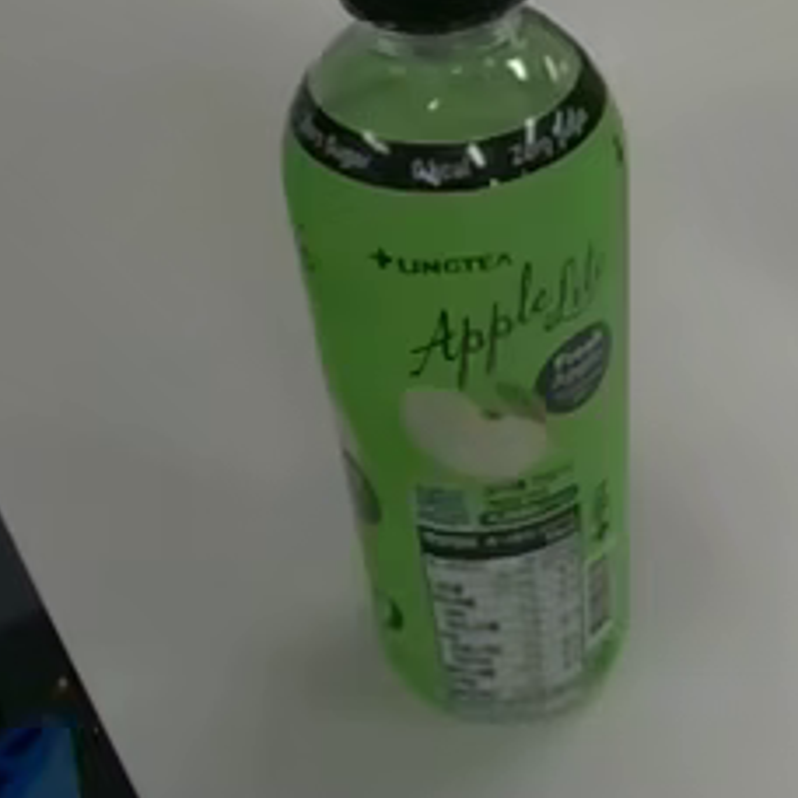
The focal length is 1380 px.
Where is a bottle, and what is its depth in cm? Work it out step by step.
Position in the image: (467, 369)
Opposite edges: (302, 271), (628, 271)
Span in pixels = 628 - 302 = 326 px
Physical span ≈ 6.0 cm
Depth = focal length * physical span / span in pixels = 1380 * 6.0 / 326 = 25.4 cm
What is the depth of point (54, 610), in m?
0.358
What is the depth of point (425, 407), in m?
0.254
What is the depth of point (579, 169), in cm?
23.4
